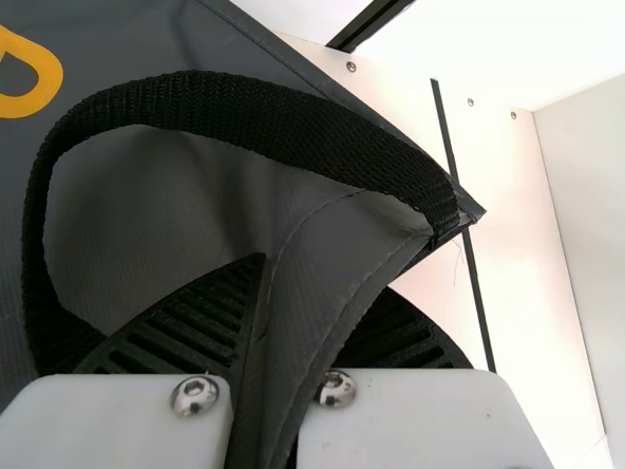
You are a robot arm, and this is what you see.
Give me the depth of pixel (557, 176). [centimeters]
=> 74.3 cm or so.
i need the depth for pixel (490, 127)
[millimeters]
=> Roughly 669 mm.
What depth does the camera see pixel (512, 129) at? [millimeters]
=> That's 713 mm.
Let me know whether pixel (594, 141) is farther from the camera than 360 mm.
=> yes
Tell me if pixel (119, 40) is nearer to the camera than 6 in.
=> no
